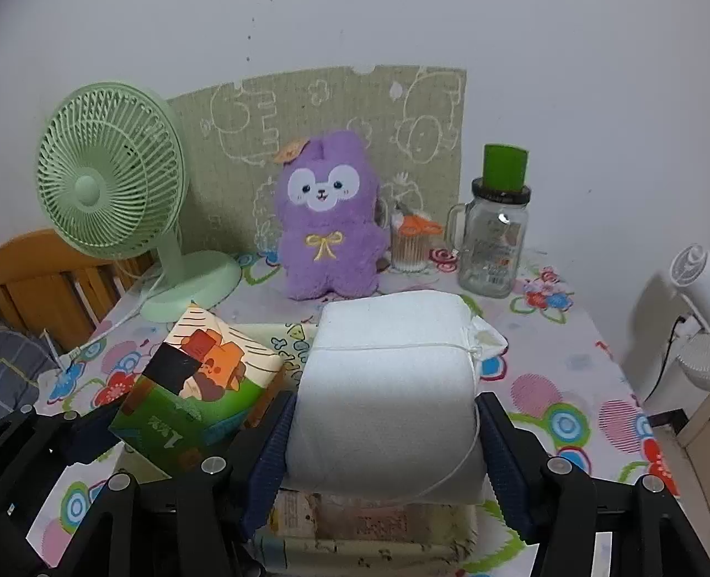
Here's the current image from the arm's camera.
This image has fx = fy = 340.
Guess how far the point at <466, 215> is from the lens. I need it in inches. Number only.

15.5

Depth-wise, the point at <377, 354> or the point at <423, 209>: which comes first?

point at <377, 354>

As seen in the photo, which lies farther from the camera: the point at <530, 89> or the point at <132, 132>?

point at <530, 89>

